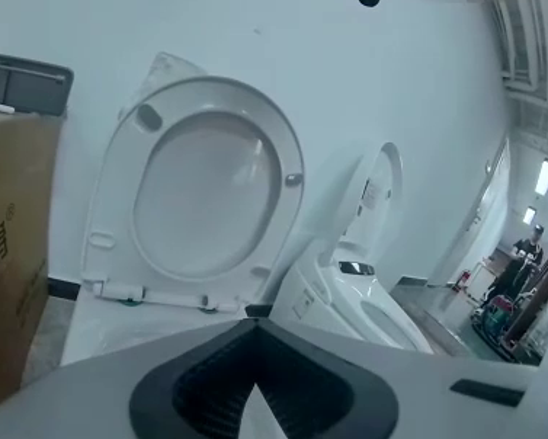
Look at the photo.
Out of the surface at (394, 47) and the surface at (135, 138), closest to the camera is the surface at (135, 138).
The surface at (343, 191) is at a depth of 92.6cm.
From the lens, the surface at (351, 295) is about 71.9cm away.
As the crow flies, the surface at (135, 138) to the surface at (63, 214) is 48.7cm.
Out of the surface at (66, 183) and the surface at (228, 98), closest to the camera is the surface at (228, 98).
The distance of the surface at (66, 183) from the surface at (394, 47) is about 129.8cm.
